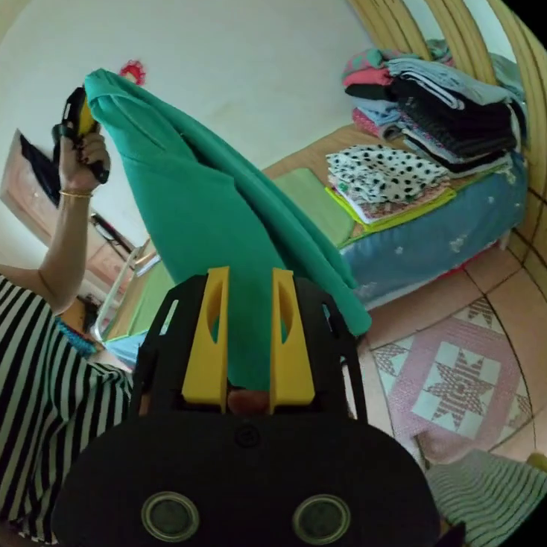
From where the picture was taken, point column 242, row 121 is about 131.7 cm away.
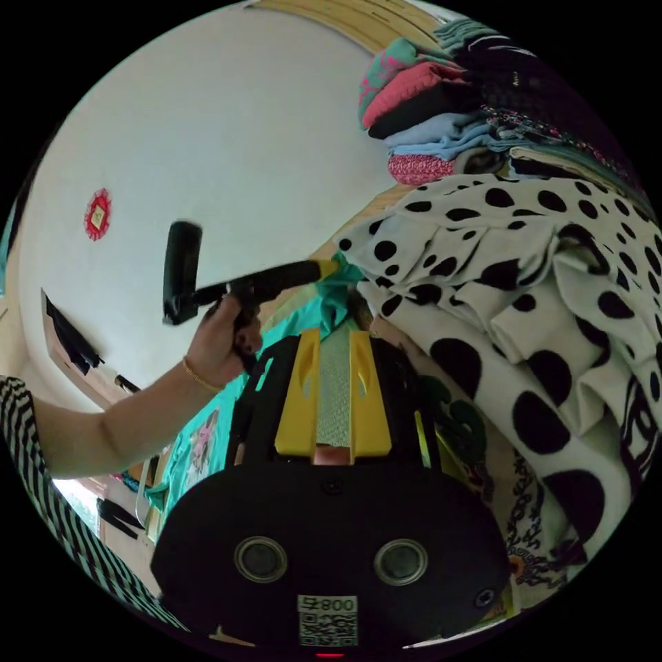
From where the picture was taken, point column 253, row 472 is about 4.6 cm away.
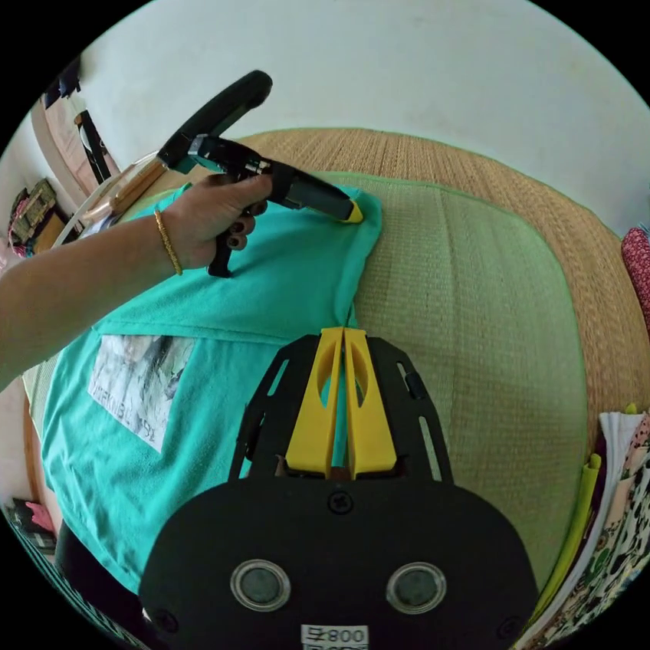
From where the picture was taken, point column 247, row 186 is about 16.3 cm away.
